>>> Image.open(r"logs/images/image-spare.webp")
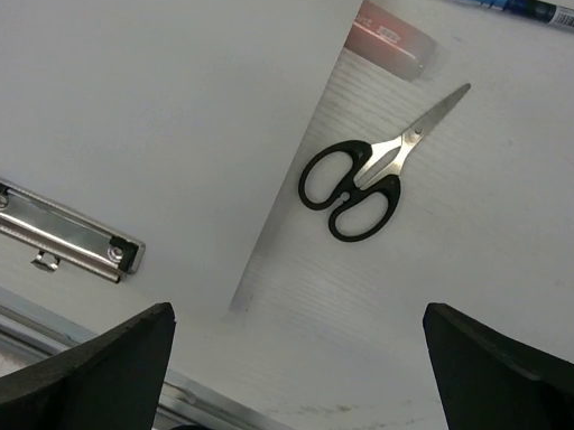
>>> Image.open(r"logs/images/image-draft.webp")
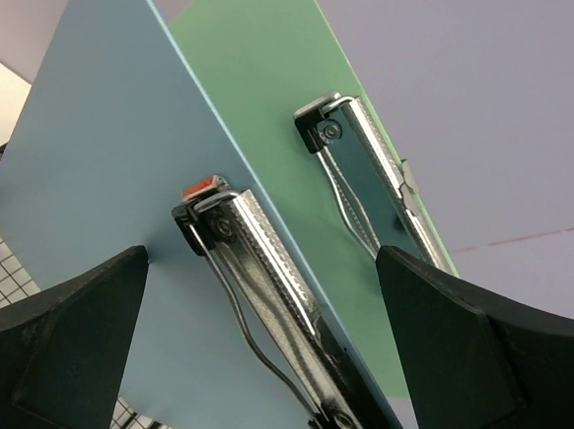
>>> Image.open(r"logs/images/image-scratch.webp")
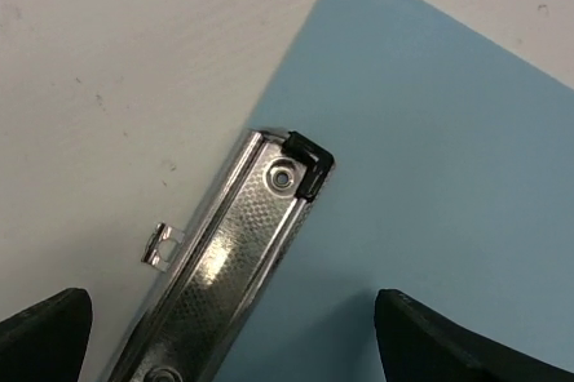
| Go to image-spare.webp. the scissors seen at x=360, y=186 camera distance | 26.1 cm |
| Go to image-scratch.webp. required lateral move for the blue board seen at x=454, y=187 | Right |
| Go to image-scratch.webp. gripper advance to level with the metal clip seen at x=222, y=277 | 0.6 cm |
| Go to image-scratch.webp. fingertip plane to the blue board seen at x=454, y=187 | 3.1 cm |
